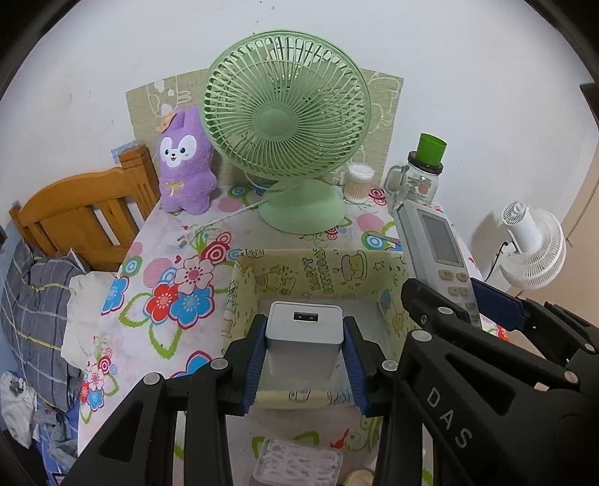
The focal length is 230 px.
Prompt: Camera-to-point column 294, row 442 range, in metres? Answer in JSON.
Response: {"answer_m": 0.198}

Prompt: Work out how far point column 431, row 240 is from the camera's viewpoint. Report lengths in metres. Answer in JSON.
Response: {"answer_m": 0.125}

Prompt: How much farther from the camera is point column 350, row 179 than point column 346, row 397, in metres? Answer in JSON.
Response: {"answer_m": 0.294}

Prompt: What's the range from the camera to point column 418, row 214, in metres? Answer in JSON.
Response: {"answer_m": 0.133}

Prompt: Measure how far point column 431, row 240 and point column 350, row 179 are from each other. Report lengths in metres. Answer in JSON.
Response: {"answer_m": 0.358}

Prompt: Along the viewing direction, how far away is point column 270, row 171, in metres? Answer in JSON.
Response: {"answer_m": 0.296}

Prompt: Say the depth of point column 219, row 136. Report lengths in metres. Answer in JSON.
Response: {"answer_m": 0.261}

Prompt: Tell me how far it is between point column 294, row 442 and point column 219, row 136. Report lengths in metres. Answer in JSON.
Response: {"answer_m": 0.387}

